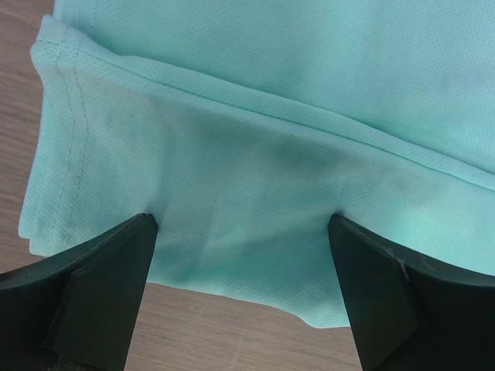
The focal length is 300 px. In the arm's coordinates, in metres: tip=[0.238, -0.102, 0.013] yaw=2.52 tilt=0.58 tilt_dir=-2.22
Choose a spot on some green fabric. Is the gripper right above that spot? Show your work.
Green fabric: pixel (241, 121)
Going straight down, the gripper lands at: (241, 224)
Error right in the picture ≈ 0.000 m
Error up in the picture ≈ 0.049 m
Picture right, in the arm's axes = (cos(yaw), sin(yaw)) = (cos(2.52), sin(2.52)) = (-0.813, 0.582)
Picture up, in the arm's axes = (-sin(yaw), cos(yaw)) = (-0.582, -0.813)
Move = error right * picture right + error up * picture up = 0.000 * (-0.813, 0.582) + 0.049 * (-0.582, -0.813) = (-0.029, -0.040) m
New position = tip + move = (0.238, -0.102) + (-0.029, -0.040) = (0.209, -0.142) m
Distance to move = sqrt((-0.029)^2 + (-0.040)^2) = 0.049 m
Lined up (within 0.02 m)? 0.049 >= 0.02, so no
